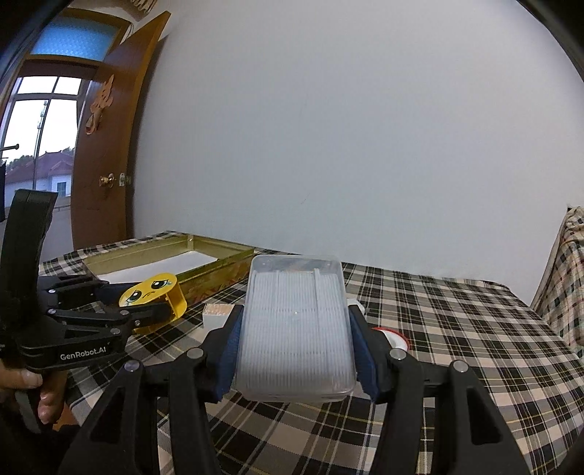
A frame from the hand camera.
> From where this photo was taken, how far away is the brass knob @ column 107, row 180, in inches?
It's roughly 24.9 inches from the lens.
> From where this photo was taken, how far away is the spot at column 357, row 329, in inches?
It's roughly 3.5 inches from the lens.
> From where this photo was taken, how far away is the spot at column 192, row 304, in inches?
It's roughly 10.2 inches from the lens.
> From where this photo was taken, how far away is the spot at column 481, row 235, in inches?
It's roughly 16.7 inches from the lens.
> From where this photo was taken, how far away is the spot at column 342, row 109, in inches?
It's roughly 18.8 inches from the lens.
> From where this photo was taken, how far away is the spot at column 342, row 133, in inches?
It's roughly 19.4 inches from the lens.
